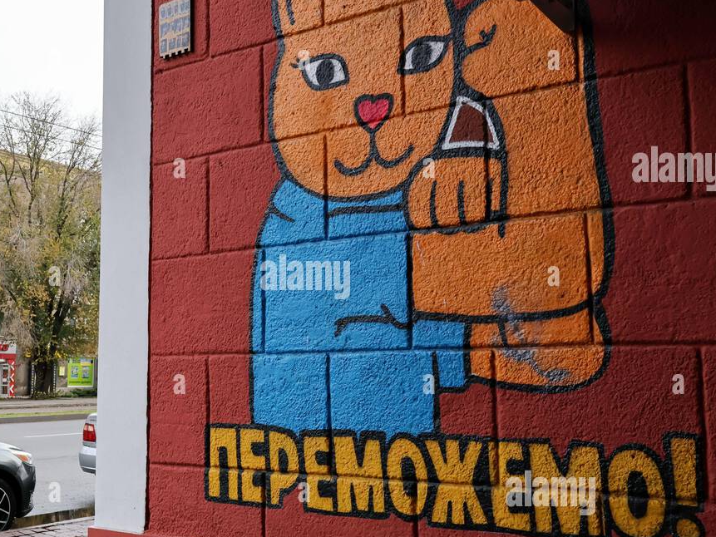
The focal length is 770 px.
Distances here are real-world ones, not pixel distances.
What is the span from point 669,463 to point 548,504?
43 centimetres

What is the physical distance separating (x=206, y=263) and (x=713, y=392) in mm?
2230

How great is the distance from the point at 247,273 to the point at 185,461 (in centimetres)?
97

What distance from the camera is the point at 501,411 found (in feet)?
9.33

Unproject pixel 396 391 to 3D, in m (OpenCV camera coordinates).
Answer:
(0.15, 0.50, 3.08)

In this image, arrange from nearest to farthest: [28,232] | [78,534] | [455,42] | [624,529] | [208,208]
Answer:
[624,529] < [455,42] < [208,208] < [78,534] < [28,232]

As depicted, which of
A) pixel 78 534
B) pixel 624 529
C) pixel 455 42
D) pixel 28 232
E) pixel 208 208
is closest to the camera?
pixel 624 529

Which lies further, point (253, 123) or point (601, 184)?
point (253, 123)

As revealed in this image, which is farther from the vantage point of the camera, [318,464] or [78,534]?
[78,534]

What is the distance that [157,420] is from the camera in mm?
3725

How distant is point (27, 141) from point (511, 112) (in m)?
34.5

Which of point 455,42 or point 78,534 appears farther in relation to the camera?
point 78,534

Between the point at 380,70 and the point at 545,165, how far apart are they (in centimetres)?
86

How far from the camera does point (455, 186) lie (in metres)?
3.07

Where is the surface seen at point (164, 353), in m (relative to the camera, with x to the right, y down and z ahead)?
(-0.97, 0.42, 3.76)

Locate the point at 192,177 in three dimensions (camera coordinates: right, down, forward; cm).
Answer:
(-82, -45, 379)

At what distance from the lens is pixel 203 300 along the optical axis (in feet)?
12.0

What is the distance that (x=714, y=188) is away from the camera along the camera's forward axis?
2.59 meters

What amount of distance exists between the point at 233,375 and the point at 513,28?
1.89 meters

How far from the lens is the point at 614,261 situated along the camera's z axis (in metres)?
2.73

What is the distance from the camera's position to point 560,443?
2728mm

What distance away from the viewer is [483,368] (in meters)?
2.91

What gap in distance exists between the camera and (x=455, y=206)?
3.06 m
